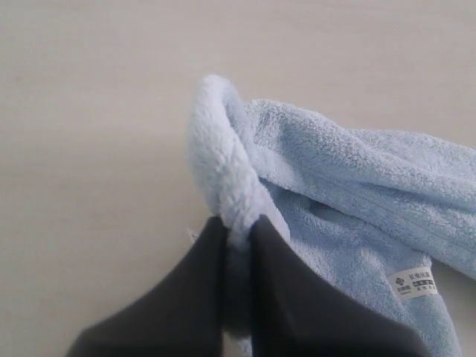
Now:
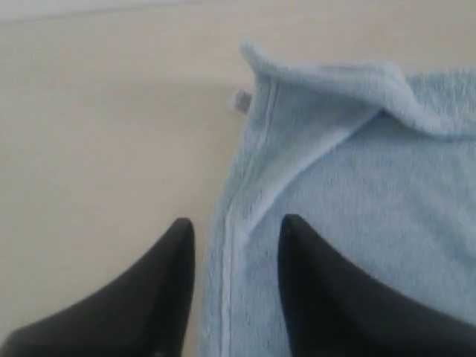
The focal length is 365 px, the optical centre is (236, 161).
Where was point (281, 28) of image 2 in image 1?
out of view
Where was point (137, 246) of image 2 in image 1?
out of view
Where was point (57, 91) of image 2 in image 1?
out of view
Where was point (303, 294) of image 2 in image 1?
on the gripper
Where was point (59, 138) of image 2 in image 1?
out of view
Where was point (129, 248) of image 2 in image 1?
out of view
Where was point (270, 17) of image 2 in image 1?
out of view
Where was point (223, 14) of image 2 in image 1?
out of view
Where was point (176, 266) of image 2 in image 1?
on the gripper
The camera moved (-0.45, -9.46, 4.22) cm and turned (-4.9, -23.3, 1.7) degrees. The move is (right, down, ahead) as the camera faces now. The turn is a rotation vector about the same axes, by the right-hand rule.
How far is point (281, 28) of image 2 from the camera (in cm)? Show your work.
In image 1: out of view, so can't triangulate
Depth by eye ≈ 40.0 cm
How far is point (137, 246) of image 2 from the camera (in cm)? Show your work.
In image 1: out of view, so can't triangulate
Depth by eye ≈ 30.8 cm
